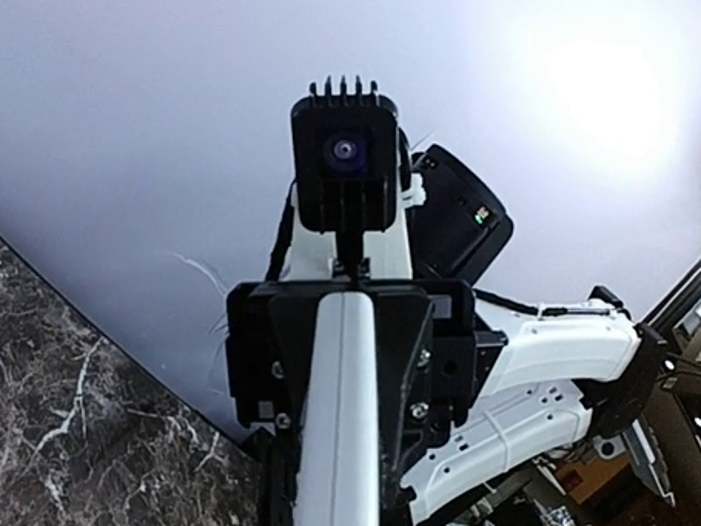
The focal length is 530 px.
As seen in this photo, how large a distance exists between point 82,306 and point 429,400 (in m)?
0.510

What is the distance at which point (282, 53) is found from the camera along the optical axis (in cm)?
54.1

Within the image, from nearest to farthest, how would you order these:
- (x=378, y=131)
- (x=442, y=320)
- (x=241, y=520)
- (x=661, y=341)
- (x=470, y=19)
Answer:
(x=378, y=131) < (x=442, y=320) < (x=661, y=341) < (x=241, y=520) < (x=470, y=19)

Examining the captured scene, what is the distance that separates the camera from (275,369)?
0.721 feet

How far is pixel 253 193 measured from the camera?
575 mm

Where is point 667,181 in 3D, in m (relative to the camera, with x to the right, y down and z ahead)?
(0.434, -0.116, 0.632)

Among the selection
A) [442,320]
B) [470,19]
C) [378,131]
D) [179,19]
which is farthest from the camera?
[470,19]

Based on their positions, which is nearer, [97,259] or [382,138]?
[382,138]

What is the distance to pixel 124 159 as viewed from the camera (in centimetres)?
54.3

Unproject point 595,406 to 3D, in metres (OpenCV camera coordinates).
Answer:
(0.227, 0.127, 0.440)

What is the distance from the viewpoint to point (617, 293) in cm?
66.5

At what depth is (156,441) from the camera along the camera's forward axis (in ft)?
1.507

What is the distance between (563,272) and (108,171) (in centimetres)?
56.4

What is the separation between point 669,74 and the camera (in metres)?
0.594

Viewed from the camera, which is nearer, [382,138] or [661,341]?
[382,138]

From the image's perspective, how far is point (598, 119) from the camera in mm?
601

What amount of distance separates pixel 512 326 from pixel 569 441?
169 mm

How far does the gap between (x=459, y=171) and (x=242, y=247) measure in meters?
0.366

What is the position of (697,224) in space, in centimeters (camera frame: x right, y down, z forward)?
(50.1, -6.3, 65.3)

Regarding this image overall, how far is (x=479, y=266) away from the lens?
302 mm

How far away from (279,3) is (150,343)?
42.0 centimetres

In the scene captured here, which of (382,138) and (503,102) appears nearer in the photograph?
(382,138)

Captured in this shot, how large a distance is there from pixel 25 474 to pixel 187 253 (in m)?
0.324
